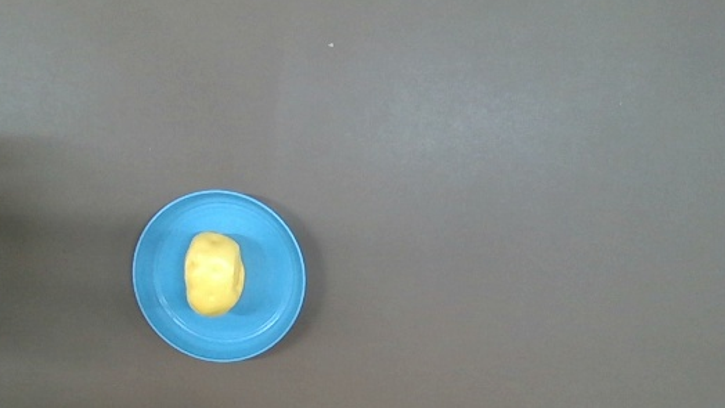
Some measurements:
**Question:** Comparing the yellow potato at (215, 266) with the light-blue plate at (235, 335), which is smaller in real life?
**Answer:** yellow potato

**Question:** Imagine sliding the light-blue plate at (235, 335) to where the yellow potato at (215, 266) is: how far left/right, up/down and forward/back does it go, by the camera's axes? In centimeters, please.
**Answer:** left by 1.2, up by 8.2, back by 6.7

